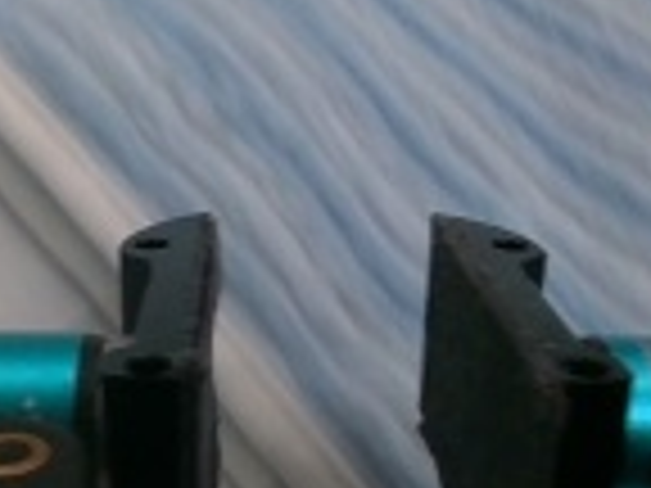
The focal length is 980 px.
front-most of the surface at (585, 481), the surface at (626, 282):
the surface at (585, 481)
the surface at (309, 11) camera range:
16.9 cm
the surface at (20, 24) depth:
15.3 cm
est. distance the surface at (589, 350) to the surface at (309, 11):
10.5 cm
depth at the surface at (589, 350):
7.9 cm
